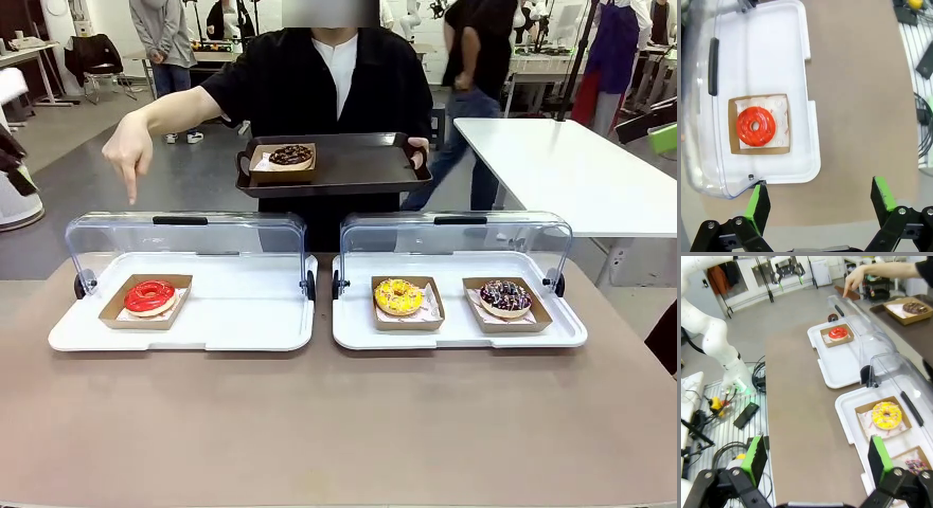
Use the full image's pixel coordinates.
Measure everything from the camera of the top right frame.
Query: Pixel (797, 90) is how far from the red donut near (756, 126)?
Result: The vector from the red donut near (756, 126) to pixel (797, 90) has a length of 12.5 cm.
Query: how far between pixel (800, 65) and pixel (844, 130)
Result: The distance from pixel (800, 65) to pixel (844, 130) is 18.2 cm.
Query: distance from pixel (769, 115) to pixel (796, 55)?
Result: The Euclidean distance from pixel (769, 115) to pixel (796, 55) measures 15.6 cm.
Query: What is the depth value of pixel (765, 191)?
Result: Looking through the camera, pixel (765, 191) is about 13.9 cm away.
